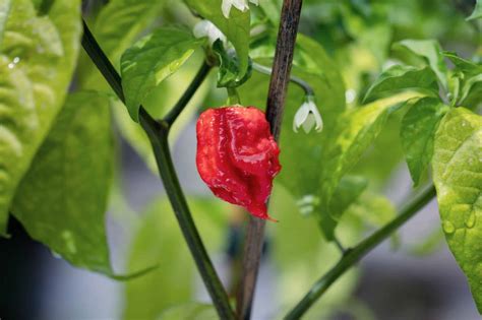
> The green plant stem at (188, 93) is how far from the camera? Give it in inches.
22.6 inches
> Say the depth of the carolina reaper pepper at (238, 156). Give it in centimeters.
53.4 centimeters
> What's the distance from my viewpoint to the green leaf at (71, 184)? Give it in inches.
25.4 inches
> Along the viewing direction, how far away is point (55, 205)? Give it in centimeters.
63.8 centimeters
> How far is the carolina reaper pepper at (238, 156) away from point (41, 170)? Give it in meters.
0.144 meters
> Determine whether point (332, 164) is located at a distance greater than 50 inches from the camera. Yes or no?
no
